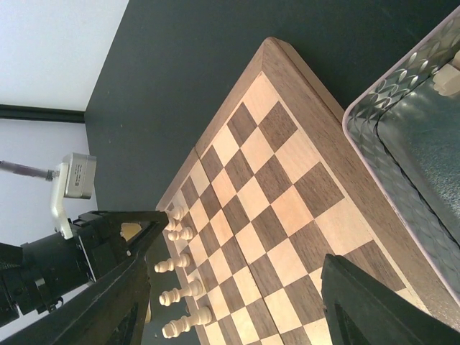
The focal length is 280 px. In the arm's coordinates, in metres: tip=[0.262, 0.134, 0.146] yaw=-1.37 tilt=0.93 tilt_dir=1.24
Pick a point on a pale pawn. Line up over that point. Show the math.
Pale pawn: pixel (173, 330)
Where the gripper would land: (378, 222)
Offset right in the image ≈ -0.181 m
Offset up in the image ≈ -0.135 m
Image right, in the arm's axes = (cos(yaw), sin(yaw)) = (cos(-1.37), sin(-1.37)) = (0.199, -0.980)
Image up, in the arm's axes = (-sin(yaw), cos(yaw)) = (0.980, 0.199)
Move = offset right · image right + offset up · image up = -0.181 · (0.199, -0.980) + (-0.135) · (0.980, 0.199) = (-0.168, 0.151) m
Goal = tip + move = (0.262, 0.134) + (-0.168, 0.151) = (0.094, 0.285) m
Distance to move = √((-0.168)² + 0.151²) = 0.226 m
Already lined up (within 0.02 m)? 0.226 ≥ 0.02, so no
